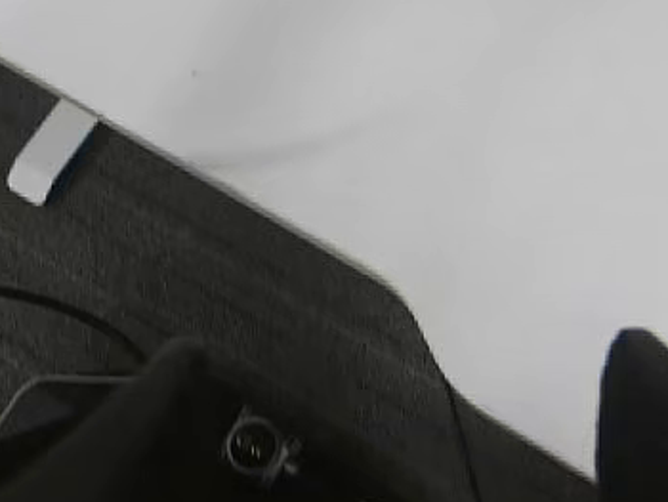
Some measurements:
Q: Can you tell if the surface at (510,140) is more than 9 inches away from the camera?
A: Yes
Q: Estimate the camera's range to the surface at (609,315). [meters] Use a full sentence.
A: The surface at (609,315) sits 0.404 meters from the camera.
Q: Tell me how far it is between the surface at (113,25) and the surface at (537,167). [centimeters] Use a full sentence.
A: The direct distance between the surface at (113,25) and the surface at (537,167) works out to 24.9 centimeters.
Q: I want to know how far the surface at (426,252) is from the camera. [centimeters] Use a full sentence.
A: In camera coordinates, the surface at (426,252) has a depth of 43.6 centimeters.
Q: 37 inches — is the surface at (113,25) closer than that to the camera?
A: Yes
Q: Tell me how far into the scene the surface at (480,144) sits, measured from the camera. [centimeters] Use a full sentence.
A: Seen from the camera, the surface at (480,144) lies at a depth of 44.7 centimeters.
